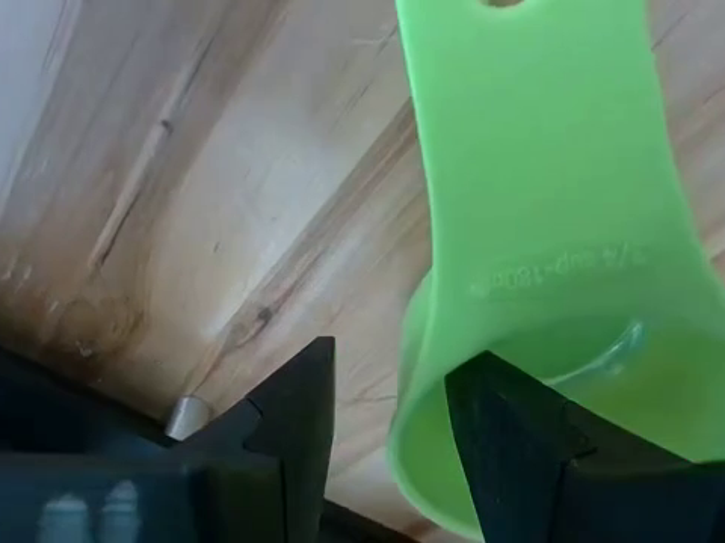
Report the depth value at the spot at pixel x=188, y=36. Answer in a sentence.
The distance from the camera to the spot at pixel x=188, y=36 is 104 millimeters.
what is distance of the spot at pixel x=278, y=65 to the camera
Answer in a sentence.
Looking through the camera, the spot at pixel x=278, y=65 is about 107 millimeters away.
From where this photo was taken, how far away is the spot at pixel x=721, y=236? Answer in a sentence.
From the lens, the spot at pixel x=721, y=236 is about 124 millimeters away.
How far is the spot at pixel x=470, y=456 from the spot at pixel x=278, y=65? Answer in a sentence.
Measured point to point, the spot at pixel x=470, y=456 and the spot at pixel x=278, y=65 are 90 millimeters apart.
